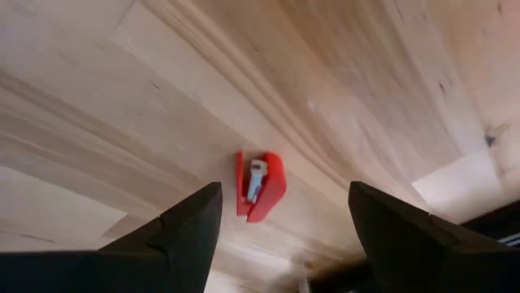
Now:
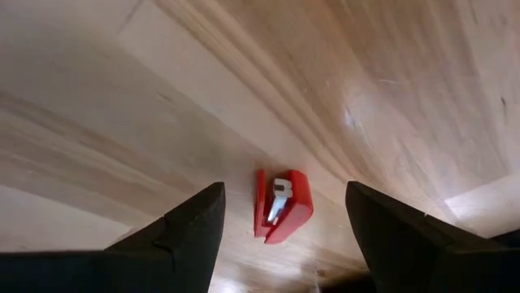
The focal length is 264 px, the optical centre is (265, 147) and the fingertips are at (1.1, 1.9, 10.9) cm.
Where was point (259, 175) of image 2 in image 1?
[238, 156]
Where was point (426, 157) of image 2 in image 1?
[386, 140]
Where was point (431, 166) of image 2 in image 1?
[391, 149]
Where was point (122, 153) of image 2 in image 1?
[119, 137]
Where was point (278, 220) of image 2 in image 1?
[256, 198]
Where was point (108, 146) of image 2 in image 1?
[105, 131]
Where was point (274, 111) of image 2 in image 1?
[247, 97]
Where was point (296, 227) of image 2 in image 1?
[273, 204]
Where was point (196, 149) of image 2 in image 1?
[183, 133]
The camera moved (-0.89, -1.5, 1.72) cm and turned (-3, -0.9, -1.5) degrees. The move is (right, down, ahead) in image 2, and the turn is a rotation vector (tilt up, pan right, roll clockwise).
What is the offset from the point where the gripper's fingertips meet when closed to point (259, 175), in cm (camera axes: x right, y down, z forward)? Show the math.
Same point in image 1: (238, 156)
Lens distortion: small
Corrected for the turn = (238, 156) rotated by (3, 0.9, 1.5) degrees = (242, 142)
Shift in y = 142 - 175 = -33 px
Pixels from centre = 142 - 147 = -5 px
Depth = (focal length * move down - pixels from centre * move ahead) / shift = (264 * (-1.5) - (-5) * 1.72) / (-33) = (-396 - (-8.6)) / (-33) = -387.4 / (-33) = 11.7 cm
Right of the camera = (x - centre x) * depth / focal length = (259 - 265) * 11.7 / 264 = -0.3 cm
Down from the camera = (y - centre y) * depth / focal length = (175 - 147) * 11.7 / 264 = 1.2 cm
From the fingertips = (right, down, depth) - fingertips = (-0.3, 1.2, 11.7) - (1.1, 1.9, 10.9) = (-1.4, -0.7, 0.8) cm
Is that point where the fingertips would close? maybe
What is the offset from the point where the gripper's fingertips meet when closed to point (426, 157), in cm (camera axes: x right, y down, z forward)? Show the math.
Same point in image 1: (386, 140)
Lens distortion: small
Corrected for the turn = (386, 140) rotated by (3, 0.9, 1.5) degrees = (392, 129)
Shift in x = 392 - 426 = -34 px
Pixels from centre = 392 - 265 = 127 px
Depth = (focal length * move right - pixels from centre * move ahead) / shift = (264 * (-0.89) - 127 * 1.72) / (-34) = (-234.96 - 218.44) / (-34) = -453.4 / (-34) = 13.3 cm
Right of the camera = (x - centre x) * depth / focal length = (426 - 265) * 13.3 / 264 = 8.1 cm
Down from the camera = (y - centre y) * depth / focal length = (157 - 147) * 13.3 / 264 = 0.5 cm
From the fingertips = (right, down, depth) - fingertips = (8.1, 0.5, 13.3) - (1.1, 1.9, 10.9) = (7.0, -1.4, 2.4) cm
Is that point where the fingertips would close? no
